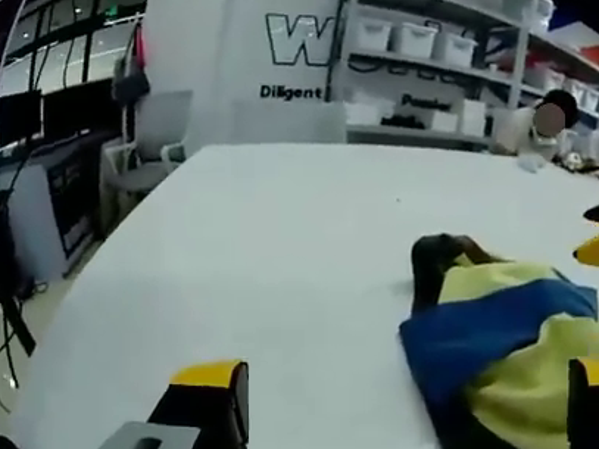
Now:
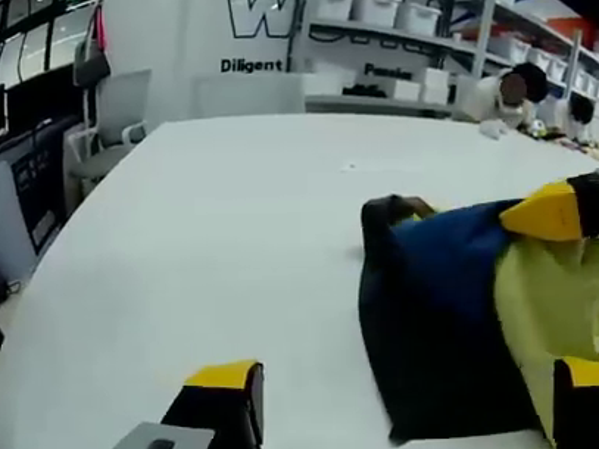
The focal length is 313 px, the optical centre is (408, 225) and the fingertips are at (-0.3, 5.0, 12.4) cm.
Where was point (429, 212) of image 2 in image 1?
[477, 251]
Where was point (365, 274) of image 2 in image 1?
[415, 308]
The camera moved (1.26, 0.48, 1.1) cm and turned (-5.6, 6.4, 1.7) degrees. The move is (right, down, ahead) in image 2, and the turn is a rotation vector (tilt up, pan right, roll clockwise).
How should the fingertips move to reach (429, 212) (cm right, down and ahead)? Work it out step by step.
Match in image 1: (477, 251)
Lens distortion: too large to triangulate
Depth by eye ≈ 30.7 cm
Right of the camera = (x - centre x) × depth / focal length = (429 - 408) × 30.7 / 313 = 2.1 cm
Down from the camera = (y - centre y) × depth / focal length = (212 - 225) × 30.7 / 313 = -1.3 cm
Offset = (right, down, depth) - fingertips = (2.1, -1.3, 30.7) - (-0.3, 5.0, 12.4) = (2.4, -6.3, 18.3) cm
Between the fingers? no
